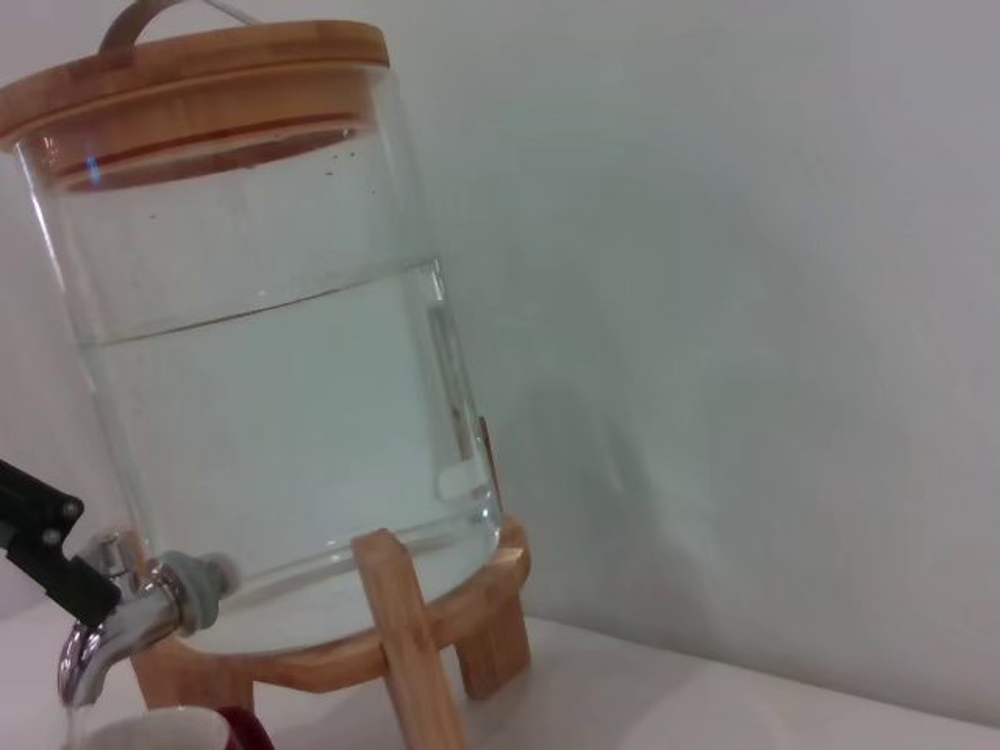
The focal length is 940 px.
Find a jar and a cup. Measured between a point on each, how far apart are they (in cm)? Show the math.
Jar: pixel (221, 175), depth: about 32.8 cm
Cup: pixel (203, 722), depth: about 36.1 cm
Gap in the image plane: about 20.1 cm
Depth gap = 36.1 - 32.8 = 3.3 cm
Straight-line distance = sqrt(gap in the image plane^2 + depth gap^2) = sqrt(20.1^2 + 3.3^2) = 20.4 cm
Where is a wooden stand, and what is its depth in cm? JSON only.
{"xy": [477, 617], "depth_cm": 37.0}
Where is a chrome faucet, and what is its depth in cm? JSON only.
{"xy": [185, 586], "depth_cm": 35.7}
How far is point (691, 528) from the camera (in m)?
0.477
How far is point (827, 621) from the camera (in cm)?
43.8
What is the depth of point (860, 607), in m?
0.424
